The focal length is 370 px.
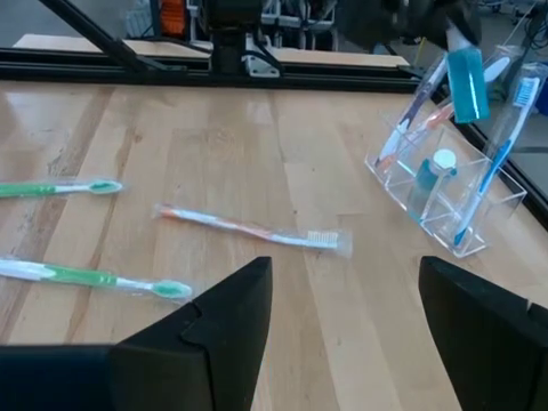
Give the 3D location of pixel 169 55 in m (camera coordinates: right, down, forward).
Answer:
(-0.179, -0.260, 0.659)

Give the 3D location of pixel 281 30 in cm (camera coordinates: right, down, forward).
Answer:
(4.7, -100.3, 211.7)

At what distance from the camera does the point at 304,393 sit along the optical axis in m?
0.268

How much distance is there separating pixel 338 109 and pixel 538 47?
9.314 feet

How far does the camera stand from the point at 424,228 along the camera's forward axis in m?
0.401

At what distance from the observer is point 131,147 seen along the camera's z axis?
478 mm

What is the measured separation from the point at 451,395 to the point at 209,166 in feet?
1.138

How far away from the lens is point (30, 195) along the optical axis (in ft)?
1.326

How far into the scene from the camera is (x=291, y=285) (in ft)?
1.106

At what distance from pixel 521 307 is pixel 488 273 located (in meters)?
0.341

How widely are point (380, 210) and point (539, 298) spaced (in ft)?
0.596

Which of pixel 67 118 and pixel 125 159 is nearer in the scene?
pixel 125 159

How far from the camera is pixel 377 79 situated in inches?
25.71

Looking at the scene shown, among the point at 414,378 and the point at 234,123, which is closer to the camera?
the point at 414,378

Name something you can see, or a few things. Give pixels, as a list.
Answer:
- clear holder (445, 187)

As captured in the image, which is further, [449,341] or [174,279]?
[174,279]

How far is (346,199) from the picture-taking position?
0.431 m

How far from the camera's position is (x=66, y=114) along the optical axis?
524 mm
